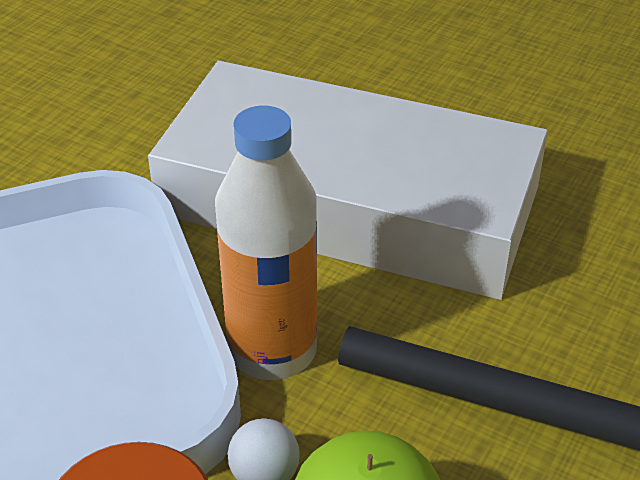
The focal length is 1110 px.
Checking the ball at [263, 451] against the box at [370, 174], the farther from the camera turns out to be the box.
Along the camera's viewing axis, the bottle at [268, 249] is 601 millimetres out.
Measured from the camera, the spot at pixel [461, 244] is 705 millimetres away.
The 3D distance between the spot at pixel [59, 351] and the bottle at [268, 249] comes to 174 millimetres.
In this image, the depth of the spot at pixel [353, 196] is roughly 718 millimetres.
The spot at pixel [443, 136] has a depth from the camera of 763 millimetres.
The camera sees the spot at pixel [59, 351] at a depth of 691 millimetres.
